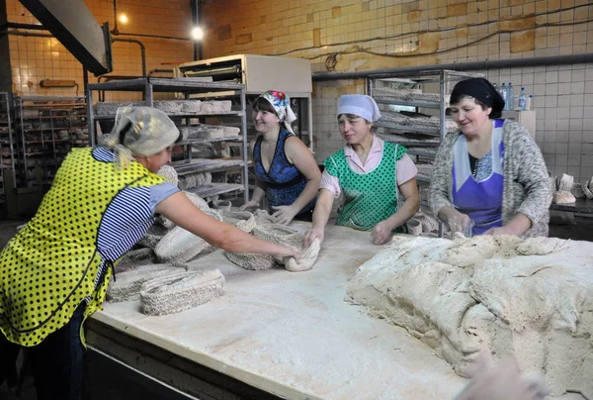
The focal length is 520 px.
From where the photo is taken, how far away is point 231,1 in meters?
9.01

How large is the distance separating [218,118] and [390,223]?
6.11 m

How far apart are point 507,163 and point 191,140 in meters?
2.99

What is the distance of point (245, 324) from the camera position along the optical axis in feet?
5.54

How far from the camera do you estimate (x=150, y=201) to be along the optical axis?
5.65 feet

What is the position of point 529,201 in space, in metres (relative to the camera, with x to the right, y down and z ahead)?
(1.01, 0.01, 2.27)

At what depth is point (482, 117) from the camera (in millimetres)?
2369

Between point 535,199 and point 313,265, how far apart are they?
999 mm

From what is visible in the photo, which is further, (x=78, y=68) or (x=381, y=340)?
(x=78, y=68)

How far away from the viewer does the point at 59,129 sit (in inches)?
318

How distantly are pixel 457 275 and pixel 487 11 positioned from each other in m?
5.41

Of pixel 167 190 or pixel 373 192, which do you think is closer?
pixel 167 190

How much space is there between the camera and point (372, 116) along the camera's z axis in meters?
2.82

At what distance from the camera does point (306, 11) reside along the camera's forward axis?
7.93 m

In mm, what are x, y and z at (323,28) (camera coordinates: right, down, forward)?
(403, -2544, 7770)

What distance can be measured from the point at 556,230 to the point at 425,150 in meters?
2.13

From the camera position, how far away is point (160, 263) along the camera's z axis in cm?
232

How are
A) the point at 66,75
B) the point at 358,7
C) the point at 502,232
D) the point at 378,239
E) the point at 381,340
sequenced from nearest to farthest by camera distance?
the point at 381,340 < the point at 502,232 < the point at 378,239 < the point at 358,7 < the point at 66,75

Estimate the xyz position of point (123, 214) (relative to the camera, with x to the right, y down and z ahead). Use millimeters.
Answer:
(-564, 47, 1704)

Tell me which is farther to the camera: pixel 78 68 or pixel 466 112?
pixel 78 68

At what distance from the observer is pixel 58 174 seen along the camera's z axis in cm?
177

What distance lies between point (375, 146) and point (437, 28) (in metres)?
4.42

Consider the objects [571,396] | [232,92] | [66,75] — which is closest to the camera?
[571,396]
